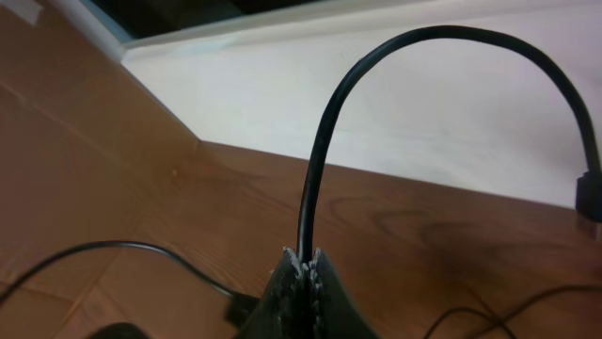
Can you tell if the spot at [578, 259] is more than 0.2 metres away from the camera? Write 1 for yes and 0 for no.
1
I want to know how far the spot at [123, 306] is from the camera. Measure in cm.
~79.4 centimetres
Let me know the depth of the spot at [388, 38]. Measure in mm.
~384 millimetres
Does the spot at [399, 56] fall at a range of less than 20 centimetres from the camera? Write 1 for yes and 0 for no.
0
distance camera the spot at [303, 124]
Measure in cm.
~66.8 centimetres
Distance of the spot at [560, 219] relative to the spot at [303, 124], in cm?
~48.1 centimetres
